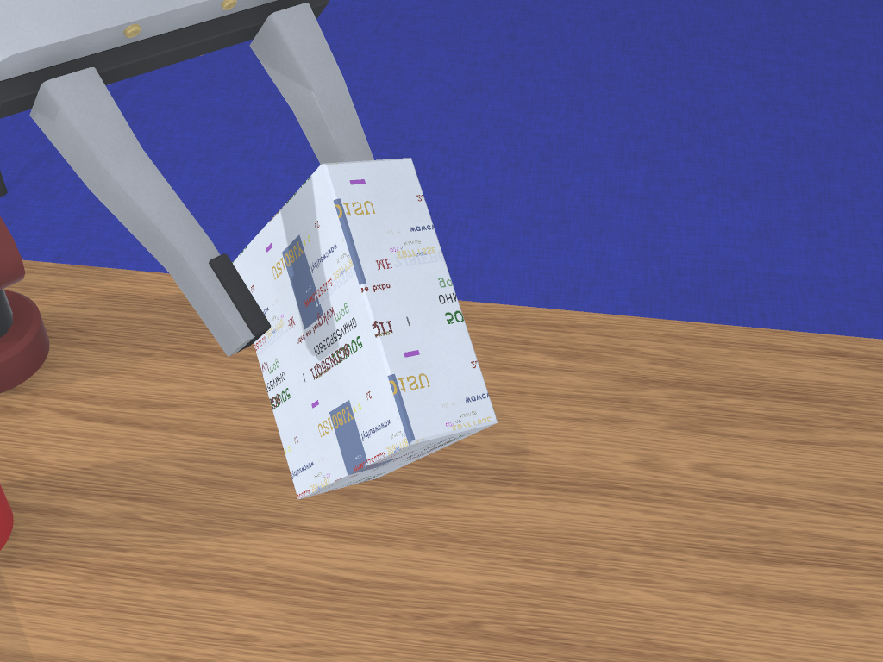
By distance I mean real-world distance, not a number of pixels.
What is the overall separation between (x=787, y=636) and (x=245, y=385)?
407 millimetres

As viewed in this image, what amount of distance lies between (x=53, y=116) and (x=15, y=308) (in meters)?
0.535

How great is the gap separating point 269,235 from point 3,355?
499 millimetres

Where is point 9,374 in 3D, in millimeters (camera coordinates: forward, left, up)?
(750, 311, -31)

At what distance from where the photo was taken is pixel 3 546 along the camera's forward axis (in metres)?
0.662

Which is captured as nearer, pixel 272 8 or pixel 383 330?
pixel 383 330

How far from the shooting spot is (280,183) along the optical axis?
87.34 inches

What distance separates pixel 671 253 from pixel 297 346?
5.970ft

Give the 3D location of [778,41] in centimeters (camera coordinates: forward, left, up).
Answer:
(270.0, -87.5, 75.1)

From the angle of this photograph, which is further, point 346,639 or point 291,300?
point 346,639

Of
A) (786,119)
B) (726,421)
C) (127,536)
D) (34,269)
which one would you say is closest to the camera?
(127,536)

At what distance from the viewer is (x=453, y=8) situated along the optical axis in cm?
282.1

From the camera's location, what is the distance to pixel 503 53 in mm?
2642

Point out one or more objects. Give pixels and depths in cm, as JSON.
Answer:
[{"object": "box", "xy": [361, 327], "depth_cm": 28.0}]

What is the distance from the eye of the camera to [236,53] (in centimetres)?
262.9

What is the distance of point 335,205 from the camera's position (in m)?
0.282

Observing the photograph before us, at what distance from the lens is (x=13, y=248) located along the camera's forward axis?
0.713 metres

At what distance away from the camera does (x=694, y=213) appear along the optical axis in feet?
7.069
